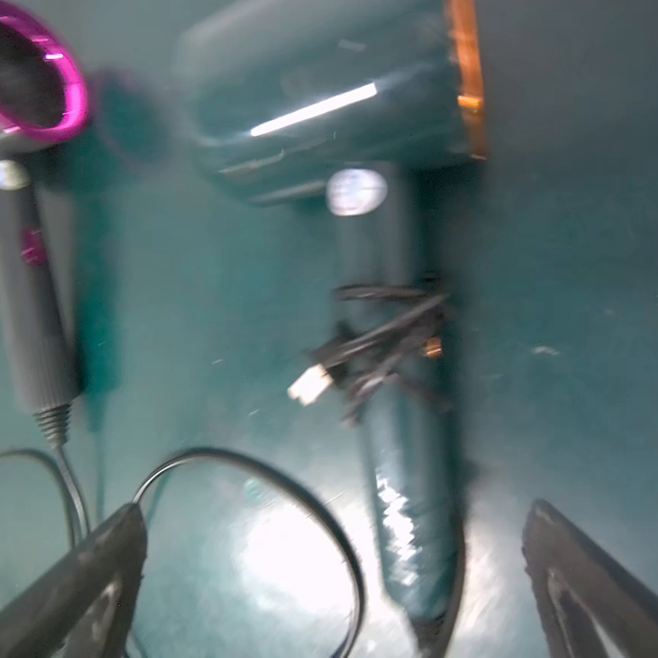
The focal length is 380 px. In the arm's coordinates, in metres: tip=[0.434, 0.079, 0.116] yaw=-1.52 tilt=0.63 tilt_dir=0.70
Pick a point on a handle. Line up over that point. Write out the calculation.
Handle: pixel (409, 506)
Spot straight below the gripper: (395, 447)
Gap right in the picture ≈ 0.005 m
Gap up in the picture ≈ -0.022 m
Picture right, in the arm's axes = (cos(yaw), sin(yaw)) = (cos(-1.52), sin(-1.52)) = (0.051, -0.999)
Picture up, in the arm's axes = (-sin(yaw), cos(yaw)) = (0.999, 0.051)
Move = gap right × picture right + gap up × picture up = 0.005 × (0.051, -0.999) + (-0.022) × (0.999, 0.051) = (-0.022, -0.006) m
Target = tip + move = (0.434, 0.079) + (-0.022, -0.006) = (0.412, 0.073) m
Distance to move = √((-0.022)² + (-0.006)²) = 0.023 m
Lined up already (within 0.02 m)? 0.023 ≥ 0.02, so no
